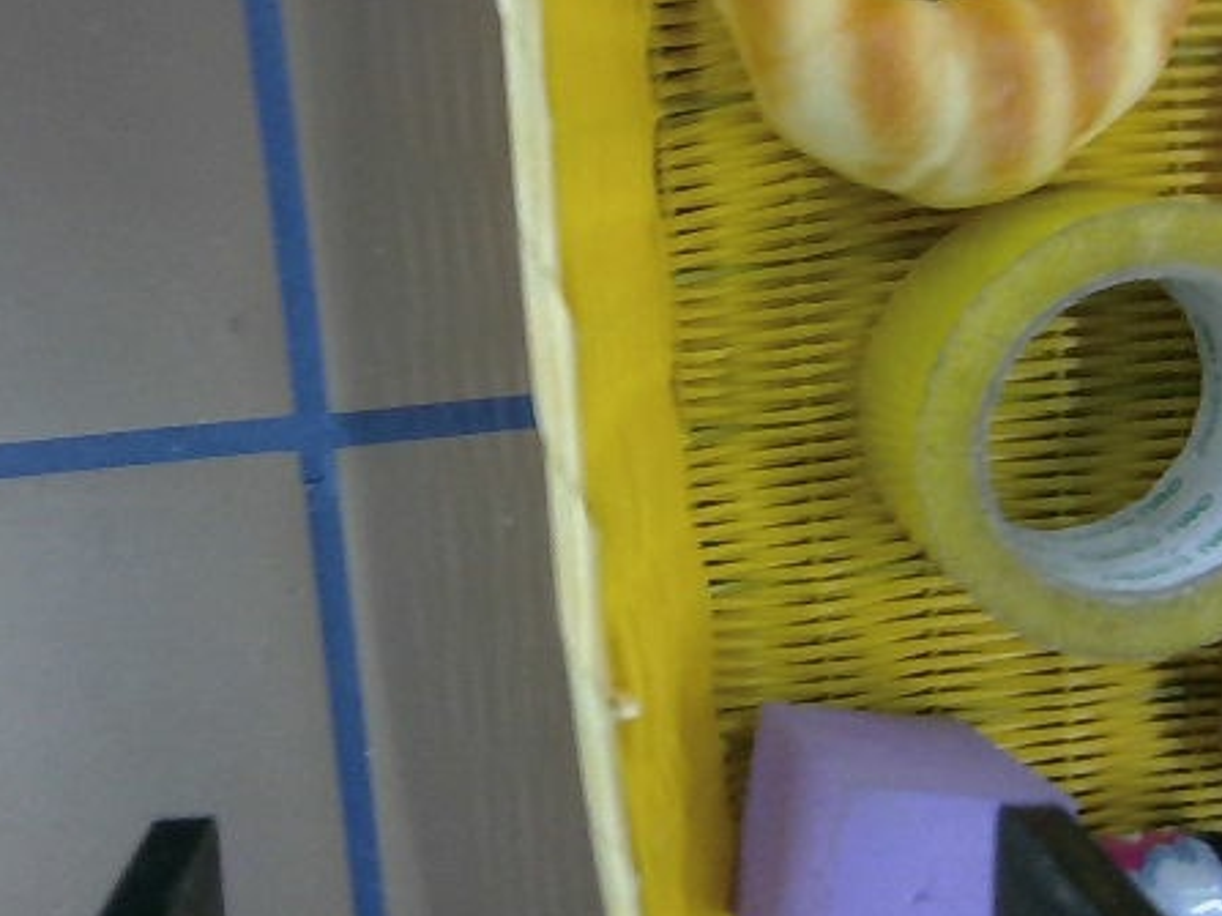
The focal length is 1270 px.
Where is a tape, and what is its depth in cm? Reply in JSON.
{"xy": [1119, 430], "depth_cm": 35.0}
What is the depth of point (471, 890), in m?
0.383
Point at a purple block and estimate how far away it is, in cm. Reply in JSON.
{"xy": [881, 859], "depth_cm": 29.9}
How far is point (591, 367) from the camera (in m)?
0.282
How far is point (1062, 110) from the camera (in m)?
0.295
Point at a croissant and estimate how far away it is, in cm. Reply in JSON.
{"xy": [955, 31], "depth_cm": 29.3}
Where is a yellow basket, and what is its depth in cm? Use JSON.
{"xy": [567, 408], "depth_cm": 27.1}
